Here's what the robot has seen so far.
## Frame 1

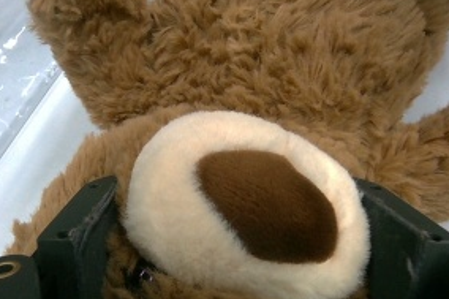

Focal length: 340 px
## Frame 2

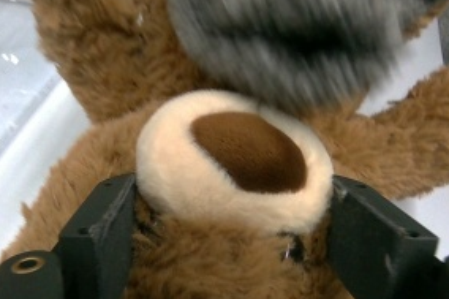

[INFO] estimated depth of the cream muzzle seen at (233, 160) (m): 0.094
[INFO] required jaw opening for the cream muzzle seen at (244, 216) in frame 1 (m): 0.061
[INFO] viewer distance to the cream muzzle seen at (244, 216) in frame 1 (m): 0.082
